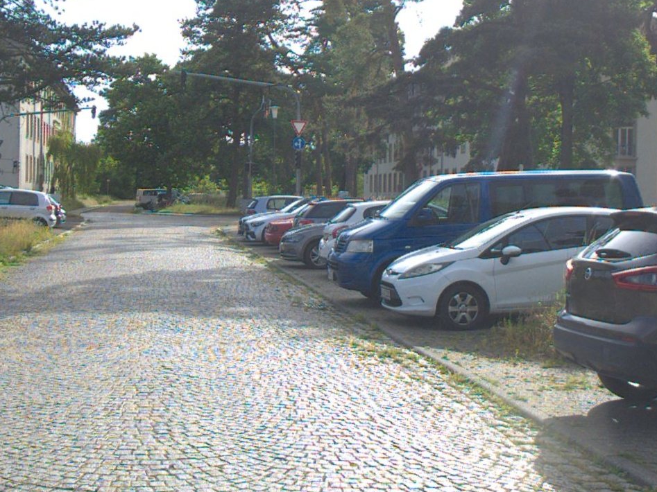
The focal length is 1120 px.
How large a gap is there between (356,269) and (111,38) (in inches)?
1766

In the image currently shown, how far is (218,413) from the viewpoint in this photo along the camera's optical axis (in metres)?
7.90

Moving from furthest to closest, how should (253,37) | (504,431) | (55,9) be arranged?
(253,37)
(55,9)
(504,431)

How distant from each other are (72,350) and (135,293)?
6.53 m

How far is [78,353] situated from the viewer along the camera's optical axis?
34.5 feet

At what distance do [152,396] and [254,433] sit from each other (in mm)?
1406

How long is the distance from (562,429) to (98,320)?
6.73 m

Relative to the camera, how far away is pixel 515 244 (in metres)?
14.4

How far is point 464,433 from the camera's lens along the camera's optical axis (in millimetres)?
7751

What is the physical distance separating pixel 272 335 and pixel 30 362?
364cm

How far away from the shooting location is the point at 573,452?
25.0 ft

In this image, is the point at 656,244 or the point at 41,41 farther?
the point at 41,41

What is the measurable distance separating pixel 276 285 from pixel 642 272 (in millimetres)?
12032

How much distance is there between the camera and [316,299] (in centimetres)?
1807

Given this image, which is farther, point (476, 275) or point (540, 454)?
point (476, 275)

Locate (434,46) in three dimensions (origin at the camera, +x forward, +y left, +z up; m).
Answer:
(42.67, -3.98, 7.23)

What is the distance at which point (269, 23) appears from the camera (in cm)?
7857

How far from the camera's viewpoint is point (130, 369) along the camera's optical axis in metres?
9.68

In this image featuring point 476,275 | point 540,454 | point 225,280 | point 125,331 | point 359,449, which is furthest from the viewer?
point 225,280

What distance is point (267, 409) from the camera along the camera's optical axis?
799 cm

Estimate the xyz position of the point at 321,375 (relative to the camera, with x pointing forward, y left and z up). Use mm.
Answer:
(9736, 68, -1067)

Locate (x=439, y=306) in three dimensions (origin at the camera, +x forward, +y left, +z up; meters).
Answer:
(14.33, -1.38, -0.72)

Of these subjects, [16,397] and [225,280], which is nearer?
[16,397]
